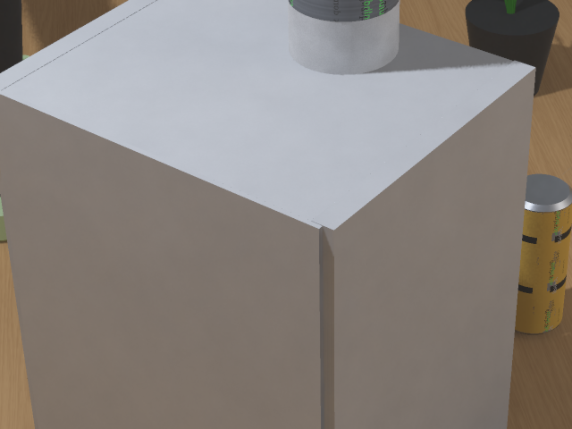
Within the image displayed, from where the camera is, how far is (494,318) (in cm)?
117.0

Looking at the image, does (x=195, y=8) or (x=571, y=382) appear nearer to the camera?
(x=195, y=8)

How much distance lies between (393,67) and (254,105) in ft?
0.34

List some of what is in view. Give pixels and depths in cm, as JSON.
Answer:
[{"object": "can", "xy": [543, 254], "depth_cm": 130.6}]

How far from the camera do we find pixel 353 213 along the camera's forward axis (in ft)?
3.09

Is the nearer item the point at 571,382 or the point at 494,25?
the point at 571,382

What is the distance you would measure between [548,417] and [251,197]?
1.401 feet

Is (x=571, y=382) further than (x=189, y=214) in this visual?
Yes

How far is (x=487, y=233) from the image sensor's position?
1107 millimetres

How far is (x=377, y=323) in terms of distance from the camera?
3.337 ft

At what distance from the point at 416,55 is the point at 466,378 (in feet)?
0.79

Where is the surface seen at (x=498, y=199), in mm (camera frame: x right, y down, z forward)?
(146, -10, 1102)

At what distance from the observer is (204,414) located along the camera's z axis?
1.09 m

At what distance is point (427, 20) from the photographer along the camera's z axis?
1.82 metres

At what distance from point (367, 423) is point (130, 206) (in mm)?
211

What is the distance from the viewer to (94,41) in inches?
44.11

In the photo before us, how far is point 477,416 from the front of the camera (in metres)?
1.21

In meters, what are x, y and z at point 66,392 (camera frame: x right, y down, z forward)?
(-0.163, 0.133, 1.193)
